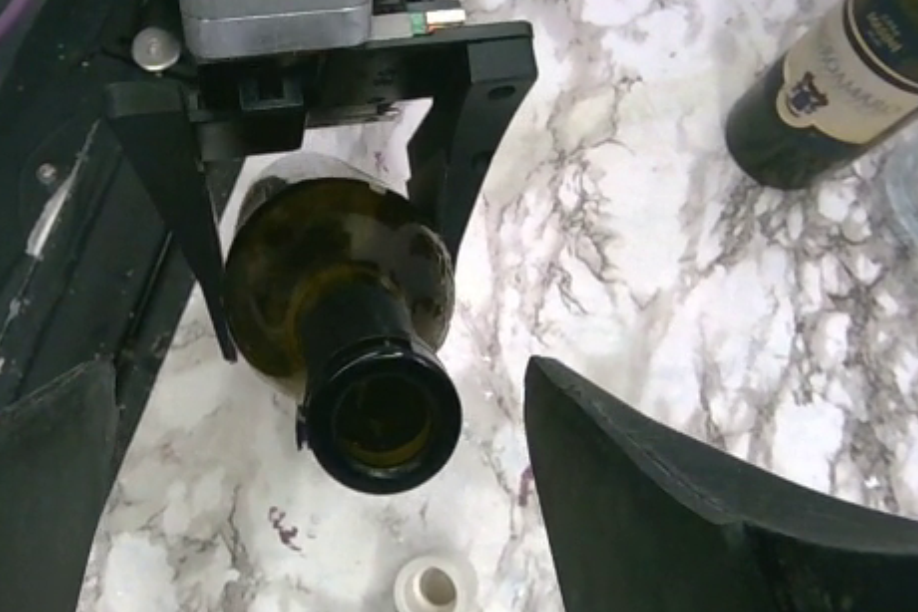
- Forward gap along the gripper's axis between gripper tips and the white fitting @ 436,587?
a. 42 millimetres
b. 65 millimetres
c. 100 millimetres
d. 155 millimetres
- a
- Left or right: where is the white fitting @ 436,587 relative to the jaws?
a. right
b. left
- a
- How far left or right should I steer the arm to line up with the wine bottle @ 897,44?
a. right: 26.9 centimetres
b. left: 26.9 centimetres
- a
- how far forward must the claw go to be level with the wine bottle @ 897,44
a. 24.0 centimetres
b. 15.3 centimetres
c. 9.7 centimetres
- a
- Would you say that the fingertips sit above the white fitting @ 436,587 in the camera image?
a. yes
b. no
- a
